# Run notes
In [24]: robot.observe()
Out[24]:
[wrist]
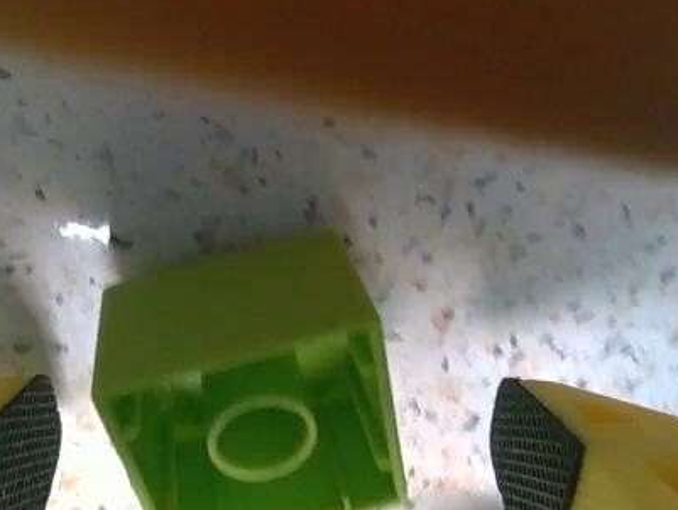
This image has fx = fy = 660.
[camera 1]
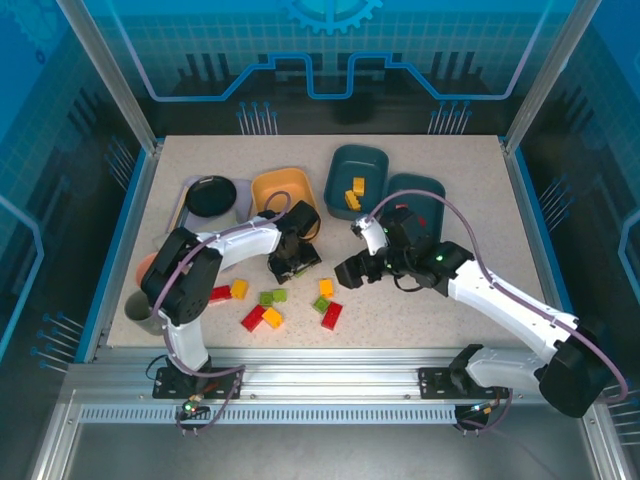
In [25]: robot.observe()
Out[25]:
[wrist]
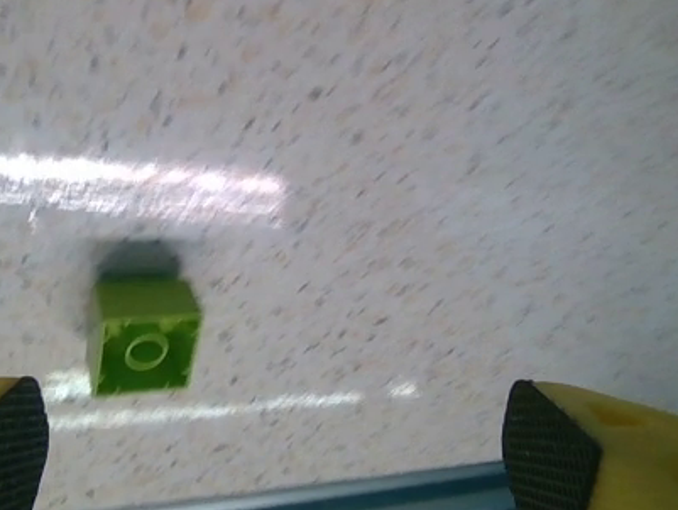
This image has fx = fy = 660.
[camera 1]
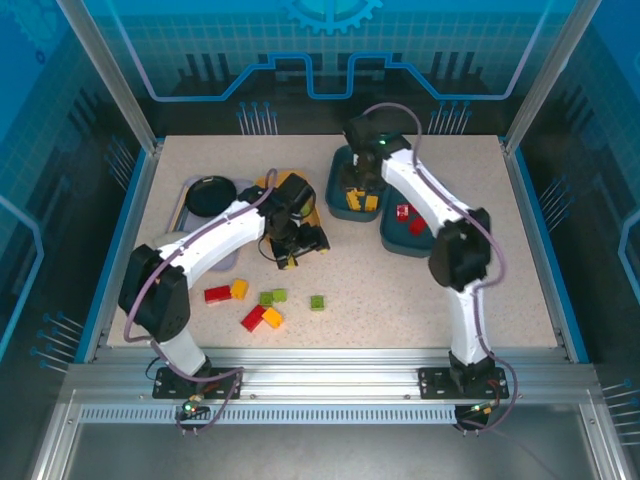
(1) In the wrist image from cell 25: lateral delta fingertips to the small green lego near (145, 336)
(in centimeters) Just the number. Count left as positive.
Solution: 4.0
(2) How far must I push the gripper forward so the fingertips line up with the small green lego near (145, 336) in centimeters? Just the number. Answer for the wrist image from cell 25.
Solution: 9.0
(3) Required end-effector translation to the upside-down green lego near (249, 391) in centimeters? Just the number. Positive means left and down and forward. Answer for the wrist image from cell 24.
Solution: 0.3, -1.6, -1.2
